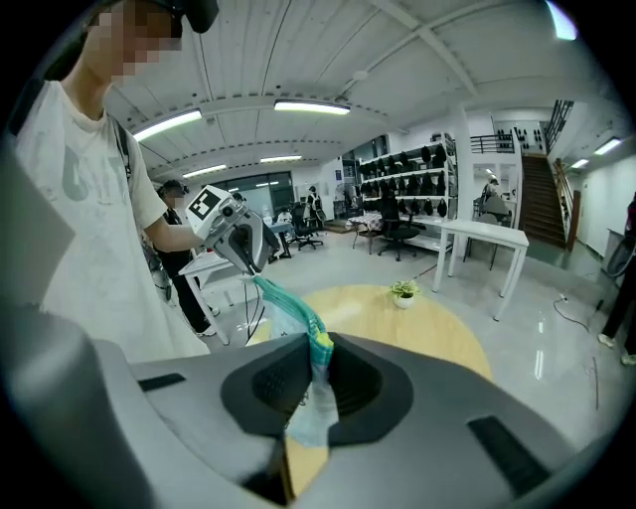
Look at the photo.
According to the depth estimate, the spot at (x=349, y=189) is 5.81 m from the camera.
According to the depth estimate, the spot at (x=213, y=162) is 3.47 m from the camera.
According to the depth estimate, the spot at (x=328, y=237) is 4.43 m from the camera.
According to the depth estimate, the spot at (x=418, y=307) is 0.40 m from the camera.
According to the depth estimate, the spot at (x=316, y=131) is 3.18 m from the camera.
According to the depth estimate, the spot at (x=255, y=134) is 2.76 m from the camera.
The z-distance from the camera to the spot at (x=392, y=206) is 2.49 m.
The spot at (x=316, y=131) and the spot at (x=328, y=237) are 2.94 m apart.
